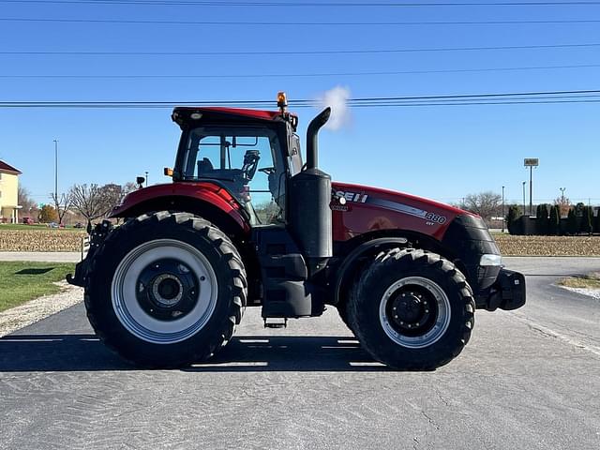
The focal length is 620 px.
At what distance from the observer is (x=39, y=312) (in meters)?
10.5

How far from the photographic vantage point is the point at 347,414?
464 centimetres

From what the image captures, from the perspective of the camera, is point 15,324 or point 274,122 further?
point 15,324

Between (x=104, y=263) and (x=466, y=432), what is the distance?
3.72m

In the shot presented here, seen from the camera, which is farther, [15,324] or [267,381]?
[15,324]

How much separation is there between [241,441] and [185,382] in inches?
60.4

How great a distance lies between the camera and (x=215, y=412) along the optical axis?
4.68 m

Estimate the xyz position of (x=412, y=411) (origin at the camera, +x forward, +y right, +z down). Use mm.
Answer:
(4758, 870, 1434)

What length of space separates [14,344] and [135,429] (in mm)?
3823

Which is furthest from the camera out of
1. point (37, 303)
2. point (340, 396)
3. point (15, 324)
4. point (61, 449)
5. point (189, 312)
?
point (37, 303)

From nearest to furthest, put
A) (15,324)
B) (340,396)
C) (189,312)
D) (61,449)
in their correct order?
(61,449) → (340,396) → (189,312) → (15,324)

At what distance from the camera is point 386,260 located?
6086 mm

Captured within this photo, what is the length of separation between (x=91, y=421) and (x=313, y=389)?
185cm

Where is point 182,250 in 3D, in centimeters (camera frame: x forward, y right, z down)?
(618, -118, 26)

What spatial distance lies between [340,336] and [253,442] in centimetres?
430

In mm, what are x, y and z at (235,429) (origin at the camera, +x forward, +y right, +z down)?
(4305, -448, 1428)

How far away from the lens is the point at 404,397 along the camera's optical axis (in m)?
5.14

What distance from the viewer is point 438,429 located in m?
4.34

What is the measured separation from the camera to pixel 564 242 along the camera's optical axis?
152ft

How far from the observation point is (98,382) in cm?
548

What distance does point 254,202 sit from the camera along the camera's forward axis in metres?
6.71

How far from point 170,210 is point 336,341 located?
276 cm

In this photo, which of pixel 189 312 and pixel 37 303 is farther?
pixel 37 303
